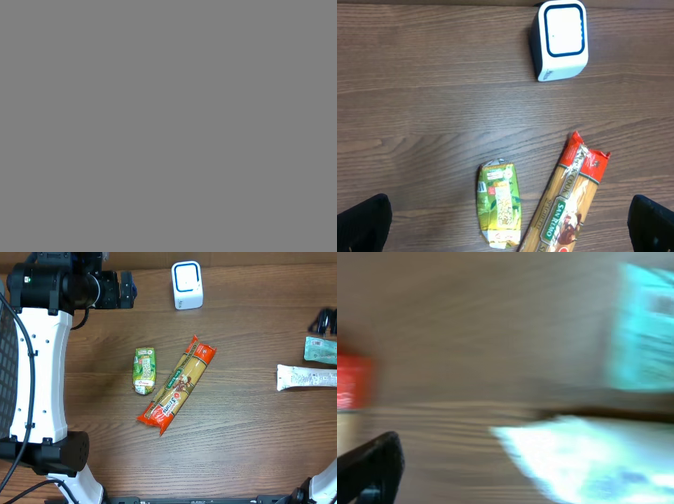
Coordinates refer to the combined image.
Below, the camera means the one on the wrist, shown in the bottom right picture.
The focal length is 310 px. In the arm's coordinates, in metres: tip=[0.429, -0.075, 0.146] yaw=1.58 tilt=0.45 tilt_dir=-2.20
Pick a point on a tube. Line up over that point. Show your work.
Tube: at (626, 461)
Going straight down, the gripper lands at: (620, 352)
Error right in the image ≈ 0.011 m
Error up in the image ≈ -0.076 m
Image right, in the arm's axes = (cos(yaw), sin(yaw)) = (cos(1.58), sin(1.58)) = (-0.009, 1.000)
Image up, in the arm's axes = (-sin(yaw), cos(yaw)) = (-1.000, -0.009)
Move = error right * image right + error up * image up = 0.011 * (-0.009, 1.000) + (-0.076) * (-1.000, -0.009) = (0.076, 0.012) m
New position = tip + move = (0.429, -0.075) + (0.076, 0.012) = (0.505, -0.063) m
Length of the move = sqrt(0.076^2 + 0.012^2) = 0.077 m
Lined up before the move (within 0.02 m)? 0.077 >= 0.02, so no
